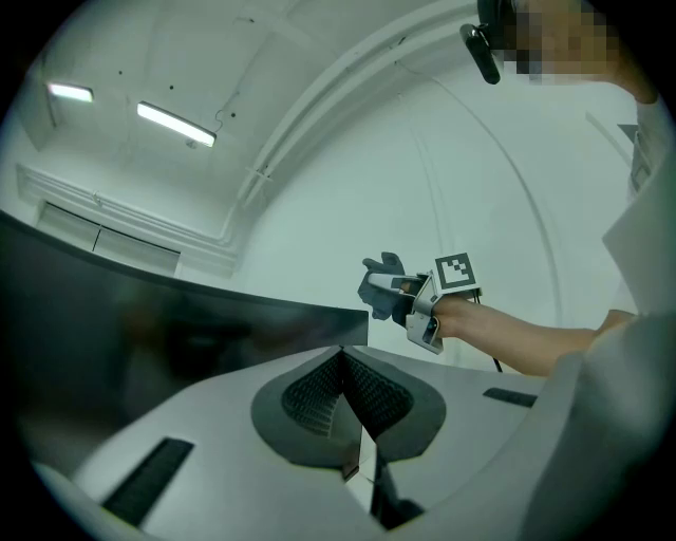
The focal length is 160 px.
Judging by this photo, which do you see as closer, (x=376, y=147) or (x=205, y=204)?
(x=376, y=147)

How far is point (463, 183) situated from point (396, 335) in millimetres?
591

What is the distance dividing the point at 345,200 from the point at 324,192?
0.319m

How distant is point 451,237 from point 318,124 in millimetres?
2248

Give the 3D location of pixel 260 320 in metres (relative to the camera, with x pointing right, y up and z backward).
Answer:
(-0.076, -0.050, -0.142)

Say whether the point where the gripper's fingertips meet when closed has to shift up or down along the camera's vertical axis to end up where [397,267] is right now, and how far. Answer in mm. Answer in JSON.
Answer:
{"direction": "up", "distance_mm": 57}

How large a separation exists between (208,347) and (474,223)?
25.33 inches

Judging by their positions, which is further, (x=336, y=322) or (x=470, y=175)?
(x=470, y=175)

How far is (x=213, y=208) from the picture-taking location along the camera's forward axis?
2.235 m

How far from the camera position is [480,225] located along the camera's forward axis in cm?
38.7

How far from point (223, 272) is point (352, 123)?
2.997 metres

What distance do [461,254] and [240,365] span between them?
31.4 centimetres

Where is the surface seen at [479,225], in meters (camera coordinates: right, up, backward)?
(0.430, 0.136, -0.389)

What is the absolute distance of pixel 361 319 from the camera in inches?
10.96

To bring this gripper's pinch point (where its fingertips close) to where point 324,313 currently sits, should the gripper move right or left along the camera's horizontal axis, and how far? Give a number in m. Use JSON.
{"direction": "left", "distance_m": 0.027}

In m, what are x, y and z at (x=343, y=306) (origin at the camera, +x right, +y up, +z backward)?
(0.021, -0.172, -0.722)

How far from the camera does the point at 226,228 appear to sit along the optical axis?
2255mm

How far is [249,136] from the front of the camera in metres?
1.747

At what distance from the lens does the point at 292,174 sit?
2045 millimetres

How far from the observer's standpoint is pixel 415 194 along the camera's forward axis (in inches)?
23.18

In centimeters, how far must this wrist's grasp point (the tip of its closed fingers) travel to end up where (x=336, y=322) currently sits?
11.8

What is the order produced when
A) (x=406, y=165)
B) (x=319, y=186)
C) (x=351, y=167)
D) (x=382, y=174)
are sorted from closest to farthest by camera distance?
(x=406, y=165) < (x=382, y=174) < (x=351, y=167) < (x=319, y=186)

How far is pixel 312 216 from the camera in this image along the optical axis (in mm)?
1204

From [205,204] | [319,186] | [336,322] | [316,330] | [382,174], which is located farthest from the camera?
[205,204]

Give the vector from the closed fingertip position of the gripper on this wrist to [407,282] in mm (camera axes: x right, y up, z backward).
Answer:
(107, 31, -147)

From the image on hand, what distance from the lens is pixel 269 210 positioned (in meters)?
2.234

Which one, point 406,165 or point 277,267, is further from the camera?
point 277,267
